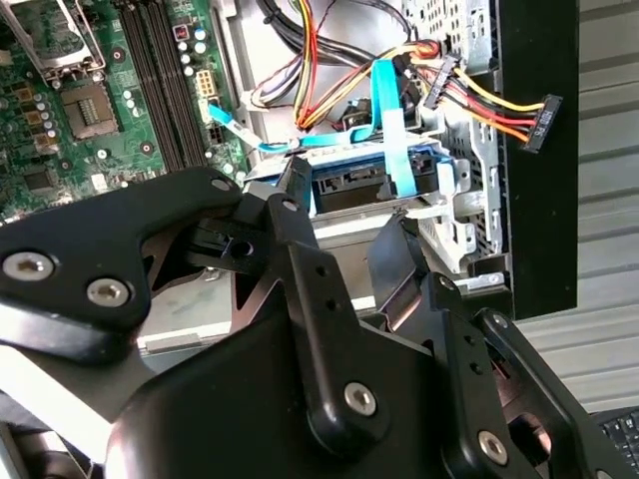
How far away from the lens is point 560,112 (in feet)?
0.607

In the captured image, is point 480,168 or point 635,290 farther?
point 635,290

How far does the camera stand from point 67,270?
65mm

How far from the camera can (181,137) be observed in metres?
0.336

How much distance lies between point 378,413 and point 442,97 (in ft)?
0.531

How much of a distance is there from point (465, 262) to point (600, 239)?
0.878 feet

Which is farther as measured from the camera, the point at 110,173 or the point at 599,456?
the point at 110,173

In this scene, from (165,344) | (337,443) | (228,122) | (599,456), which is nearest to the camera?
(337,443)

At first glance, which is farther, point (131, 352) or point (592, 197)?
point (592, 197)

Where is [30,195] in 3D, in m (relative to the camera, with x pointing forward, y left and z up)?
(0.356, 0.262, 0.039)

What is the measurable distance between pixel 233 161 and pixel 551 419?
30.8 centimetres

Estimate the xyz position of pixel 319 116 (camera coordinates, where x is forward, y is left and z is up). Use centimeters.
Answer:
(29.5, -0.1, 9.0)

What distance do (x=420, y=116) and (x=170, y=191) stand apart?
241 millimetres

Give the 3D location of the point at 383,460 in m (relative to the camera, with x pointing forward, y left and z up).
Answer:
(0.064, -0.011, -0.037)

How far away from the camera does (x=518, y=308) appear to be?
21.8 cm

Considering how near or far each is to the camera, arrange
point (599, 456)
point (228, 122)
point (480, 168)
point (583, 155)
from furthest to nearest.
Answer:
point (583, 155)
point (228, 122)
point (480, 168)
point (599, 456)

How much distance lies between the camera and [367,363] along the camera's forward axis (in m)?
0.073

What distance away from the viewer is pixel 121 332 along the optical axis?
63 millimetres

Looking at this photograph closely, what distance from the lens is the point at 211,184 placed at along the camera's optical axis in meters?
0.106

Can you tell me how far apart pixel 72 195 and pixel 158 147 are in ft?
0.309

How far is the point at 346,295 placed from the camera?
87 millimetres

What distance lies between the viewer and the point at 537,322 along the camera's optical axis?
42.4 centimetres

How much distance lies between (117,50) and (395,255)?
0.306 m
